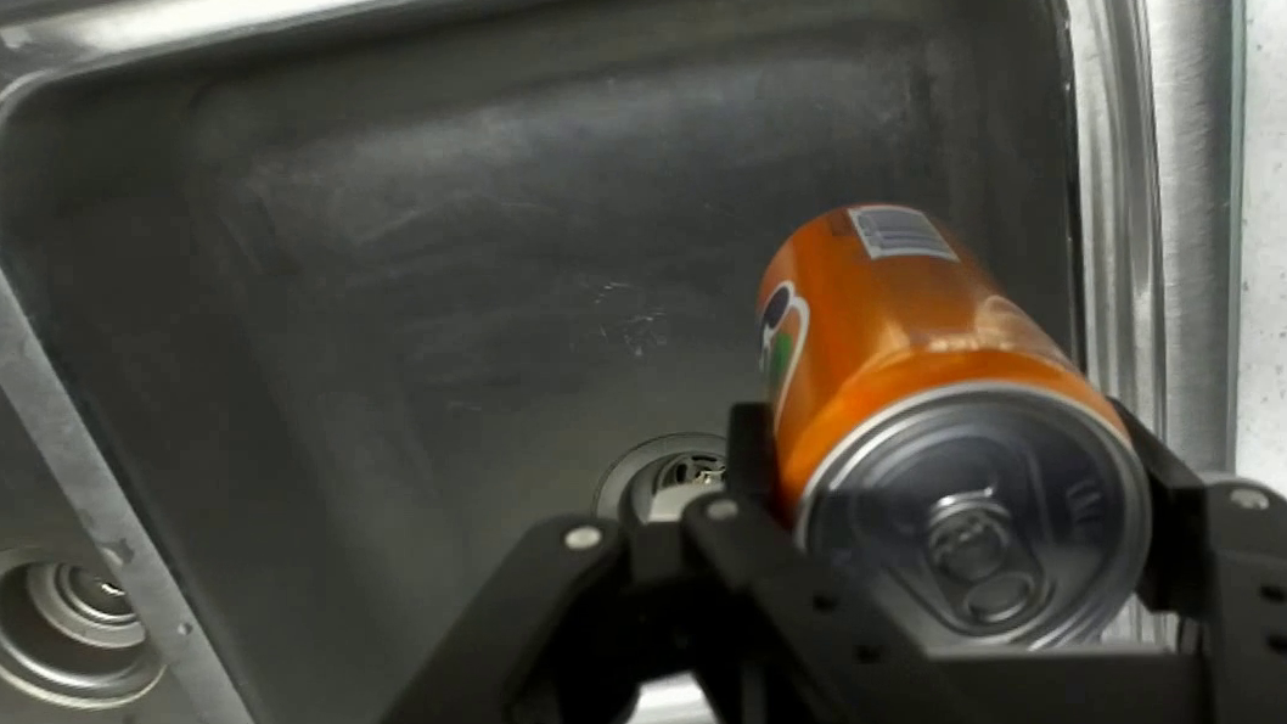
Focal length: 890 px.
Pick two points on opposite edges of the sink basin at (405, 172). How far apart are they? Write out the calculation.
Real span ≈ 40.6 cm
Edges: (16, 425), (1157, 177)
Span in pixels = sqrt((1157 - 16)^2 + (425 - 177)^2) = 1168 px
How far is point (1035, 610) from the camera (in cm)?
14.2
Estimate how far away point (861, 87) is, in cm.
39.2
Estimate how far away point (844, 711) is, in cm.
7.8
